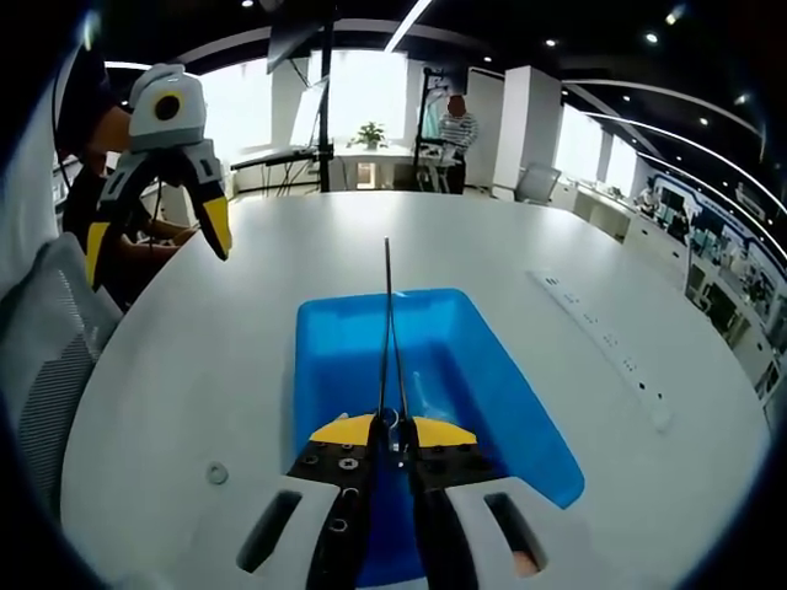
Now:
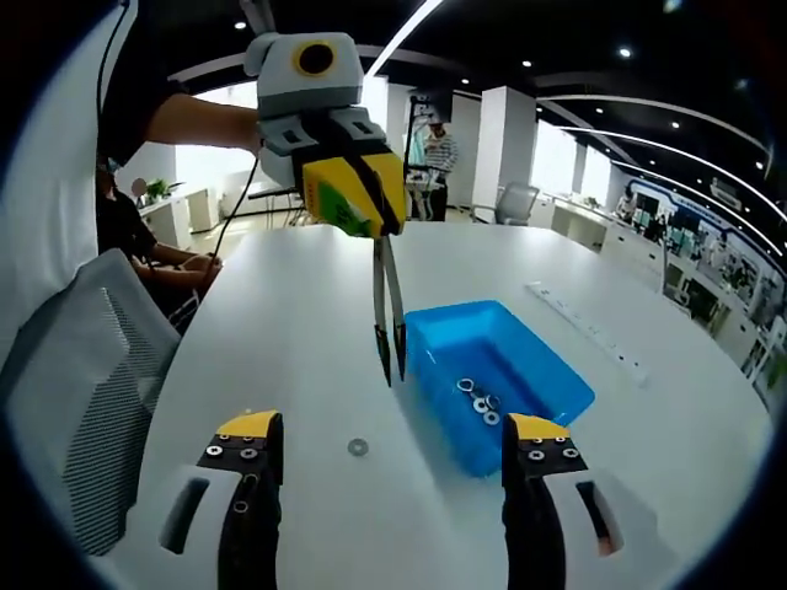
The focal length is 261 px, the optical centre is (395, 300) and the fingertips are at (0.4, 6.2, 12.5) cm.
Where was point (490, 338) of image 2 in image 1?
[448, 345]
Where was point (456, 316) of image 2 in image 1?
[396, 309]
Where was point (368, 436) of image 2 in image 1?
[230, 460]
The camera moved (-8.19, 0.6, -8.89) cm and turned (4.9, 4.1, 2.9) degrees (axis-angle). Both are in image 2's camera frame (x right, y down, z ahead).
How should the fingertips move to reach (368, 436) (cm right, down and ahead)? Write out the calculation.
In image 1: (230, 460)
Lens distortion: too large to triangulate
Estimated depth ≈ 19.0 cm
Right of the camera ≈ -2.2 cm
Down from the camera ≈ 11.0 cm
From the fingertips = (right, down, depth) - fingertips = (-2.2, 11.0, 19.0) - (0.4, 6.2, 12.5) = (-2.6, 4.8, 6.5) cm
Would closing now pinch that exact spot? no
